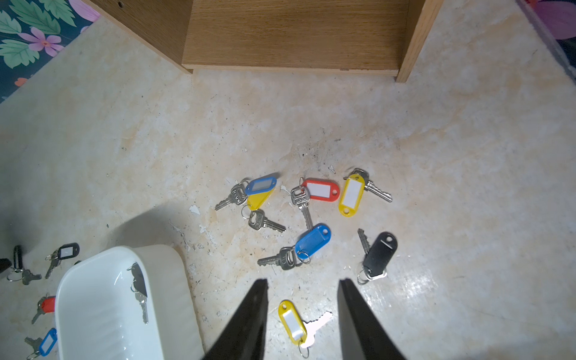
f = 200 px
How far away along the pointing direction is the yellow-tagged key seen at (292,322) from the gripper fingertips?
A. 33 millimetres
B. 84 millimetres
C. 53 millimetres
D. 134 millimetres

B. 84 millimetres

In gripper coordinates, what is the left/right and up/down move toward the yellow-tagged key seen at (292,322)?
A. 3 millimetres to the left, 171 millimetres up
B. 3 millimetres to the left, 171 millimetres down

B. 3 millimetres to the left, 171 millimetres down

